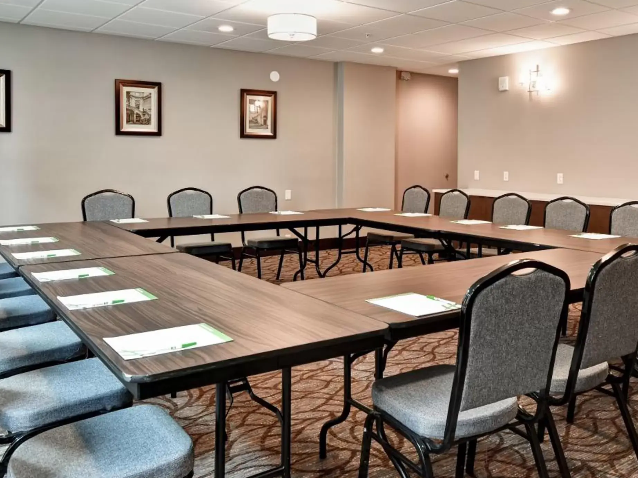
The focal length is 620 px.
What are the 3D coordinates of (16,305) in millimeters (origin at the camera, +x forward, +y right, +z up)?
(3367, -1507, -328)

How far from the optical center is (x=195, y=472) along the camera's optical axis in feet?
8.69

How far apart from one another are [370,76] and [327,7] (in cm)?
349

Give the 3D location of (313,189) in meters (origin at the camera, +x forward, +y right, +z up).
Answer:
(8.63, -0.06, 0.68)

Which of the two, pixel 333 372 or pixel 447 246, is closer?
pixel 333 372

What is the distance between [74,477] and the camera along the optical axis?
1.64 meters

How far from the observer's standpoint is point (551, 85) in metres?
6.79

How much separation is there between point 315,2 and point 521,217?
8.38 feet

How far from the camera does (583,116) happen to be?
647 cm

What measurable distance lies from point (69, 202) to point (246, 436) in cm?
483

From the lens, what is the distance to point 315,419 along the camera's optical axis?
313 cm

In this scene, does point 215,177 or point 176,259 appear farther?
point 215,177

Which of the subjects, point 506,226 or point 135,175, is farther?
point 135,175

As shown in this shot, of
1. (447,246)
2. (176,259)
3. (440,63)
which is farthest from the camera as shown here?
(440,63)

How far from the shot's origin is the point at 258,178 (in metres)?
8.17

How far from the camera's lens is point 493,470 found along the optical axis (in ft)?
8.28

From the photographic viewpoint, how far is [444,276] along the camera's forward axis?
112 inches

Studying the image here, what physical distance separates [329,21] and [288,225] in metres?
2.02

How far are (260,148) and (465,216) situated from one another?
10.6ft

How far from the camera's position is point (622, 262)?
204 centimetres

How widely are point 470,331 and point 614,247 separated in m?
2.38

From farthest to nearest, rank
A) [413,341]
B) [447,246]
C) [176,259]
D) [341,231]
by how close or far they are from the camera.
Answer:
[341,231]
[447,246]
[413,341]
[176,259]

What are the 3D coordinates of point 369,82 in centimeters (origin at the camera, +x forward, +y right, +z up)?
(875, 73, 222)
